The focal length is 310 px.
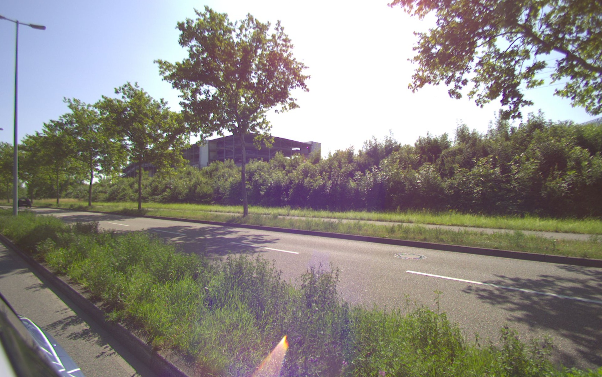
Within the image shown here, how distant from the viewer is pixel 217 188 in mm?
40288

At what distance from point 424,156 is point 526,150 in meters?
7.10

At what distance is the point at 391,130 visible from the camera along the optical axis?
30.7m

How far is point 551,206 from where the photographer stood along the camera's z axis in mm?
16672

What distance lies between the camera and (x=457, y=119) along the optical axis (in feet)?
87.4

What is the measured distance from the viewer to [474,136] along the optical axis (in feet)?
79.8

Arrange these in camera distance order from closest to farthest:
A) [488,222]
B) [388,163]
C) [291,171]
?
[488,222] → [388,163] → [291,171]

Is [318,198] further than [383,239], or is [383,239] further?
[318,198]

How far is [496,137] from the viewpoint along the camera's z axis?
73.1ft

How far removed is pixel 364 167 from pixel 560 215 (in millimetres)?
15213

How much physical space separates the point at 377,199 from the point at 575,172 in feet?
36.9

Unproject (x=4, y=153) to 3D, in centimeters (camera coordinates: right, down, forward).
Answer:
(-6158, -685, 6592)

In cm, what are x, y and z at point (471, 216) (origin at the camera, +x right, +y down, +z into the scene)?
(916, 148, 1639)

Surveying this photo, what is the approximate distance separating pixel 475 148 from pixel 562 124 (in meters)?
5.96

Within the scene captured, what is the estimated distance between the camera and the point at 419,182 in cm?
2239

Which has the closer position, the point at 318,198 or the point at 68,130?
the point at 318,198

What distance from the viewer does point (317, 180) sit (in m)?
29.7

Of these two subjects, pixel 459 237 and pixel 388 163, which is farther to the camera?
pixel 388 163

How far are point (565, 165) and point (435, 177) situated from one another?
7.14 metres

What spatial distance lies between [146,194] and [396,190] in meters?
46.1

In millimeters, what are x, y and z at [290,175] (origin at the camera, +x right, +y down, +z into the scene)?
(-614, -1247, 32471)

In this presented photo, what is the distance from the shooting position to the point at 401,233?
1038cm

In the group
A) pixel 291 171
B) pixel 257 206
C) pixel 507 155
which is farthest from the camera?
pixel 291 171
